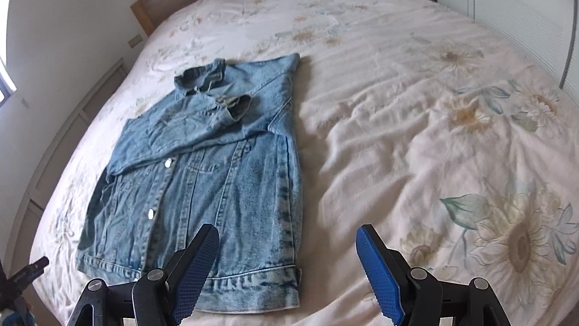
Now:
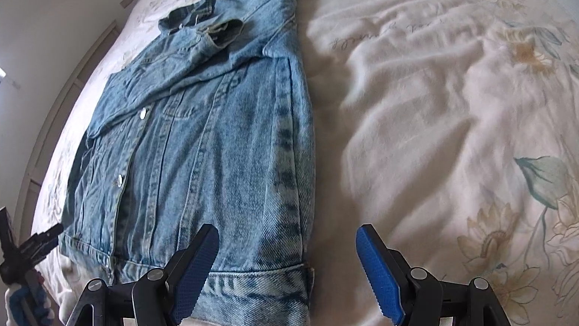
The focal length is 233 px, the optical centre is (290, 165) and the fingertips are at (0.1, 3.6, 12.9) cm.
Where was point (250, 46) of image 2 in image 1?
[258, 122]
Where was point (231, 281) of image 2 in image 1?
[249, 277]
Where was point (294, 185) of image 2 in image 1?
[289, 220]
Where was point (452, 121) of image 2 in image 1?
[393, 178]
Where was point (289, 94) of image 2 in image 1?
[286, 163]
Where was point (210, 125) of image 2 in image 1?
[230, 179]
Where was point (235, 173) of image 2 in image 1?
[250, 213]
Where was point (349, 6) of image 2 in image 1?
[332, 90]
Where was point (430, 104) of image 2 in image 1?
[379, 168]
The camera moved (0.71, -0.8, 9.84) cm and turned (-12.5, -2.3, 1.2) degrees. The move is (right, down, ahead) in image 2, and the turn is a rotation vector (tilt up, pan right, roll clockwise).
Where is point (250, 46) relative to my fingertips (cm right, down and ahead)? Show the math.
Same point in image 1: (258, 122)
Lens distortion: too large to triangulate
Depth by eye ≈ 22.3 cm
Right of the camera ≈ -4.3 cm
Down from the camera ≈ -12.7 cm
From the fingertips = (right, down, depth) - fingertips = (-4.3, -12.7, 22.3) - (0.1, 3.6, 12.9) = (-4.4, -16.3, 9.4) cm
Between the fingers? no
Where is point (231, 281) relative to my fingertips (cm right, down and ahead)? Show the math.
Same point in image 1: (249, 277)
Lens distortion: noticeable, but triangulation still works here
Without the rotation = (249, 277) rotated by (12.5, 2.3, -1.2) degrees = (263, 220)
Parallax in y = 220 - 281 = -61 px
Pixels from centre = 220 - 165 = 55 px
Depth = (focal length × move down - pixels from centre × move ahead) / parallax = (233 × (-0.8) - 55 × 9.84) / (-61) = (-186.4 - 541.2) / (-61) = -727.6 / (-61) = 11.9 cm
Right of the camera ≈ -3.4 cm
Down from the camera ≈ 6.7 cm
From the fingertips = (right, down, depth) - fingertips = (-3.4, 6.7, 11.9) - (0.1, 3.6, 12.9) = (-3.5, 3.1, -1.0) cm
Between the fingers? no
